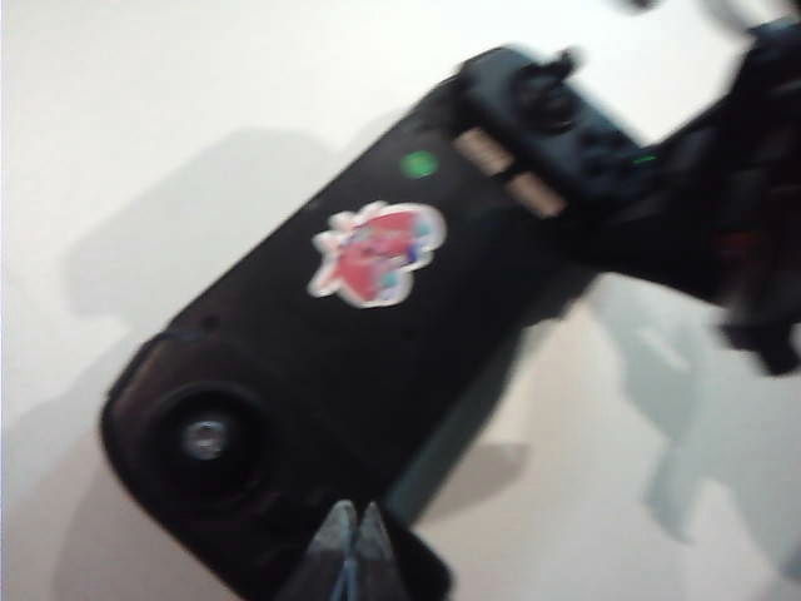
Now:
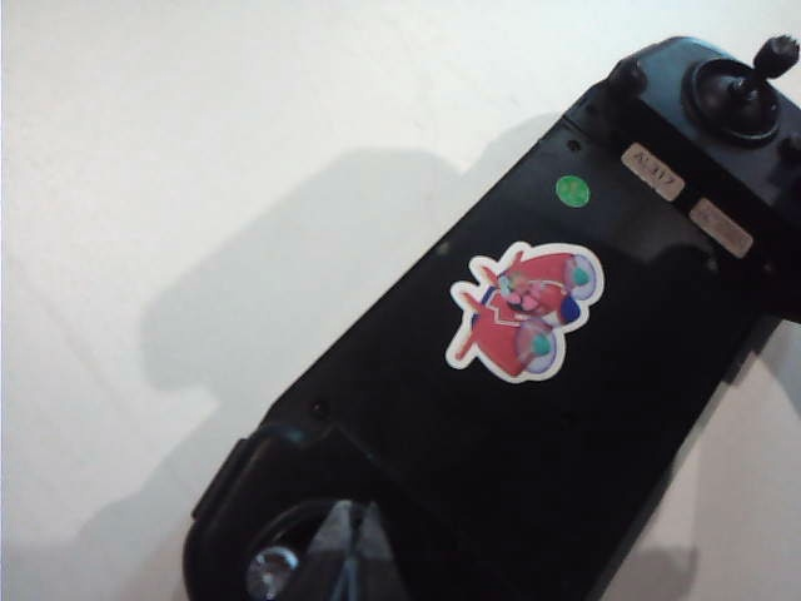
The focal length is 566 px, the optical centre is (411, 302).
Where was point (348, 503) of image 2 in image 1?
[225, 383]
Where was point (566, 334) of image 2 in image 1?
[411, 272]
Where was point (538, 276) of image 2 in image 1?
[391, 227]
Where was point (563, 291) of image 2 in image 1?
[411, 239]
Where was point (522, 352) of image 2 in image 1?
[374, 285]
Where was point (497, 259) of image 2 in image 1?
[358, 214]
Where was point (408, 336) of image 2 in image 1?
[282, 270]
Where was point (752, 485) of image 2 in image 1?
[574, 398]
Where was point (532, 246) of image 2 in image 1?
[386, 204]
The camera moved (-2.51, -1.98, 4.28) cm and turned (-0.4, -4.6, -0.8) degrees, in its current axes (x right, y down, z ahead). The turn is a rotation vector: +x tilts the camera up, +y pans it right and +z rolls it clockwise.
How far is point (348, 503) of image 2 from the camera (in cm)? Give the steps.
Same point in image 1: (225, 383)
Lens distortion: small
Without the rotation = (225, 383) rotated by (0.4, 4.6, 0.8) degrees = (273, 375)
Parallax in y = 375 - 503 = -128 px
Pixels from centre = 375 - 302 = 73 px
Depth = (focal length * move down - pixels from centre * move ahead) / parallax = (566 * (-1.98) - 73 * 4.28) / (-128) = (-1120.68 - 312.44) / (-128) = -1433.12 / (-128) = 11.2 cm
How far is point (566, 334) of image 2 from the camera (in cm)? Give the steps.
Same point in image 1: (411, 272)
Lens distortion: small
Without the rotation = (411, 272) rotated by (0.4, 4.6, 0.8) degrees = (457, 268)
Parallax in x = 457 - 566 = -109 px
Pixels from centre = 457 - 411 = 46 px
Depth = (focal length * move right - pixels from centre * move ahead) / parallax = (566 * (-2.51) - 46 * 4.28) / (-109) = (-1420.66 - 196.88) / (-109) = -1617.54 / (-109) = 14.8 cm
